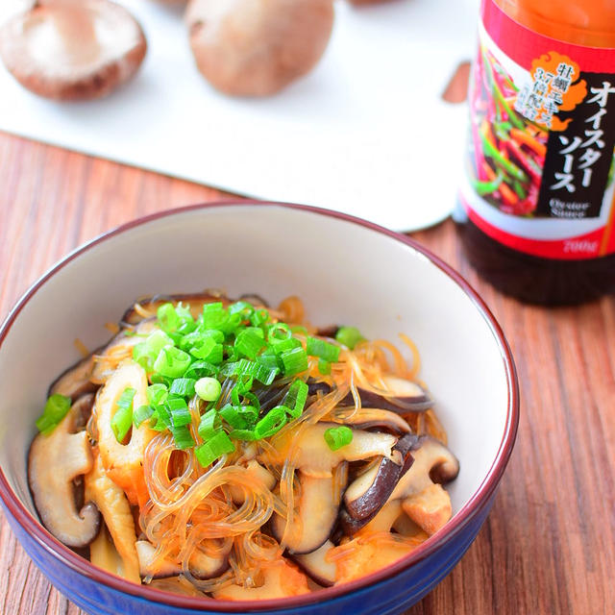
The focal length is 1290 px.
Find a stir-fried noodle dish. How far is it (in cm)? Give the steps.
Pixel: (239, 451)
Endpoints: (32, 445), (455, 459)
Size in pixels = sqrt((455 - 32)^2 + (459 - 445)^2) = 423 px
Real size: about 11.7 cm
Distance = focal length * real size / size in pixels = 1290 * 11.7 / 423 = 35.7 cm
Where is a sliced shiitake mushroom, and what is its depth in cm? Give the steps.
Pixel: (59, 479)
Endpoints: (68, 545), (70, 408)
Size in pixels = sqrt((70 - 68)^2 + (545 - 408)^2) = 137 px
Real size: about 3.8 cm
Distance = focal length * real size / size in pixels = 1290 * 3.8 / 137 = 35.8 cm
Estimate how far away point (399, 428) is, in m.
0.371
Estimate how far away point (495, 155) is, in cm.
42.8
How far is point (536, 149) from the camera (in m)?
0.414
